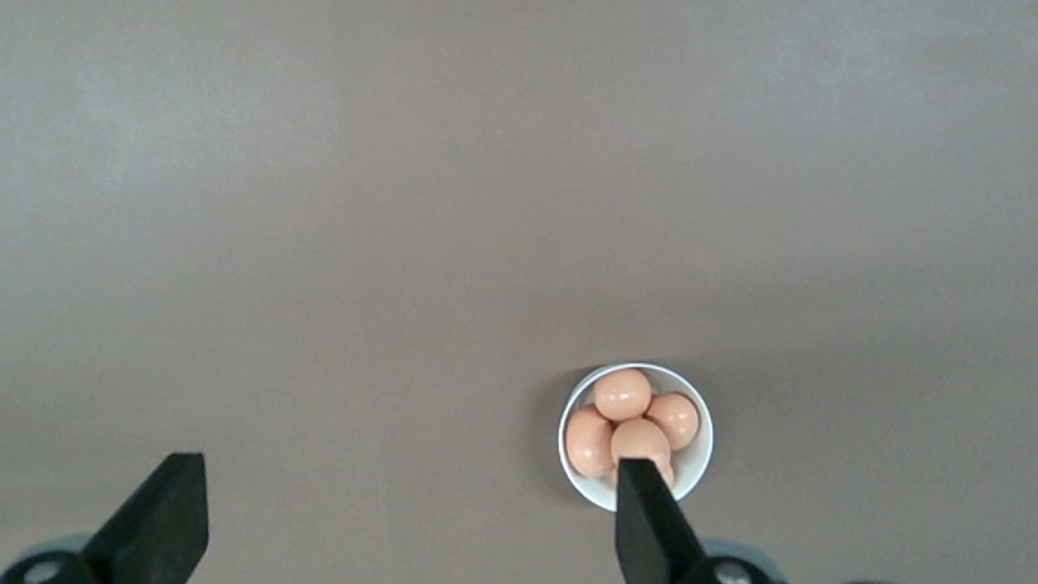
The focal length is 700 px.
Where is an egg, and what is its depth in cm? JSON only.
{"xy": [622, 395], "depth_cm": 52.4}
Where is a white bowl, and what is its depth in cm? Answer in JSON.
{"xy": [689, 460], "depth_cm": 53.7}
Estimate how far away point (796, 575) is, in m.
0.583
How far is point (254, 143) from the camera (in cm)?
56.1
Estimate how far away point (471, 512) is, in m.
0.582
